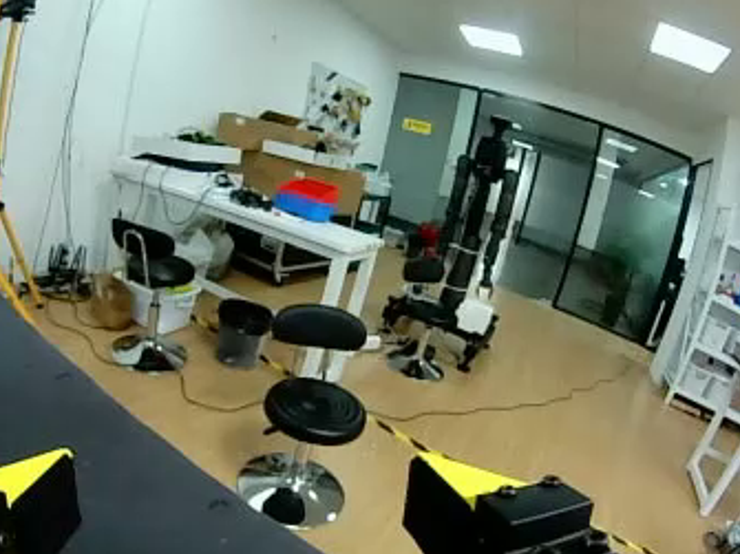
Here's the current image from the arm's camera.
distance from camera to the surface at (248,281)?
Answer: 3.3 m
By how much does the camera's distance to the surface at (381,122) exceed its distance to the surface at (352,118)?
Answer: 0.8 m
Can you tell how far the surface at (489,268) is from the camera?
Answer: 3.1 m
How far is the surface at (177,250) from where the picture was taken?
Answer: 2.8 m
